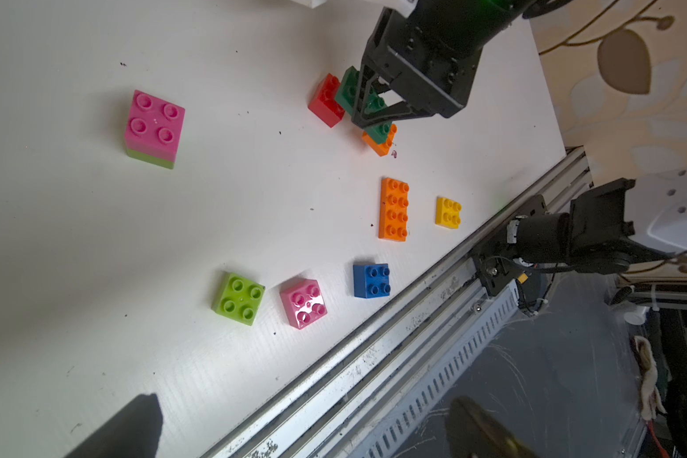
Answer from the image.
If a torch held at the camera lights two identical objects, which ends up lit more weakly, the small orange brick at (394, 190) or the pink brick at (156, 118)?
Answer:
the small orange brick
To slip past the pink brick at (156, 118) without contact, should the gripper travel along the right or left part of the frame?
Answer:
right
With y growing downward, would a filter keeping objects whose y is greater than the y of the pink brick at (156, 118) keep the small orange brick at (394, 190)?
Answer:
yes
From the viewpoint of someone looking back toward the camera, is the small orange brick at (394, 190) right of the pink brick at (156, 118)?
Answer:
no
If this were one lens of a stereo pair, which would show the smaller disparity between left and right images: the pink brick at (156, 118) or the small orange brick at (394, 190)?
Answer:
the small orange brick
